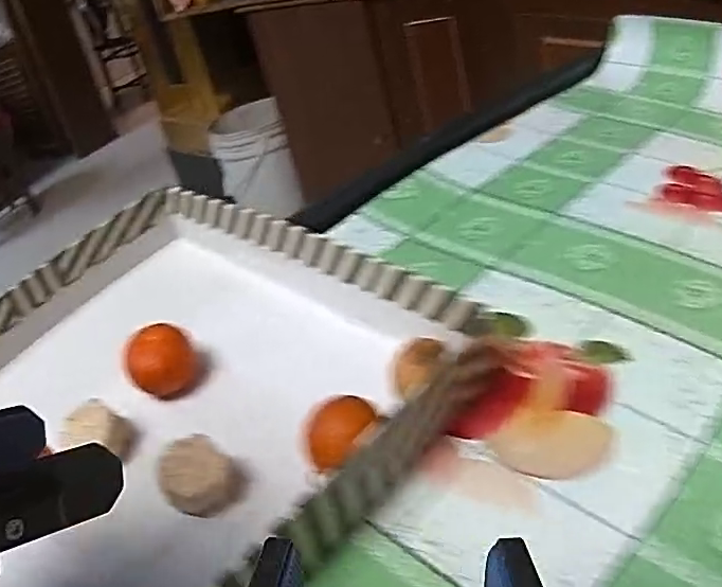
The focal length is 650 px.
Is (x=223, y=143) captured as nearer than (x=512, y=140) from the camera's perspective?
No

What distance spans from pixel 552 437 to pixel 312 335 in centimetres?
11.8

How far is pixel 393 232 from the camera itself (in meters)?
0.368

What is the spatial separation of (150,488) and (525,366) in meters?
0.159

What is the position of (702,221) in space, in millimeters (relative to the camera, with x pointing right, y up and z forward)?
(182, 44, 317)

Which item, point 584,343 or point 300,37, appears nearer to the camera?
point 584,343

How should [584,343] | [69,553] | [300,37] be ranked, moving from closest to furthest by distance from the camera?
[69,553]
[584,343]
[300,37]

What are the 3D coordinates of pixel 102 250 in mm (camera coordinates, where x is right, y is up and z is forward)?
(-145, 27, 348)

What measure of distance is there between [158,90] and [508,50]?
4.639 feet

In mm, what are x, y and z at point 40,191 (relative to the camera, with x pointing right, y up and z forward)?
(-1692, 592, 3164)

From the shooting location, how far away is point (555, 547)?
0.622ft

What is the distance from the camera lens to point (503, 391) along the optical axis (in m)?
0.252

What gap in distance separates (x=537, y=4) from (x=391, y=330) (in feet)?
3.862

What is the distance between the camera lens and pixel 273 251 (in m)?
0.320

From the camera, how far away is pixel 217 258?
357 millimetres

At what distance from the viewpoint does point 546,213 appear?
354 mm

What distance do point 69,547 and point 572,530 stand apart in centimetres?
18.8

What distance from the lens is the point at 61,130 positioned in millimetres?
3397

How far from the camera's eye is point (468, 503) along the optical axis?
21.2 cm

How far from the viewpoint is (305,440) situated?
221 mm

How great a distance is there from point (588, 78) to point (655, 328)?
0.338 metres

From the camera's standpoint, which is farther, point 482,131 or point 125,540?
point 482,131

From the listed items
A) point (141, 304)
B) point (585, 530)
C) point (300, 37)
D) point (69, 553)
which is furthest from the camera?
point (300, 37)
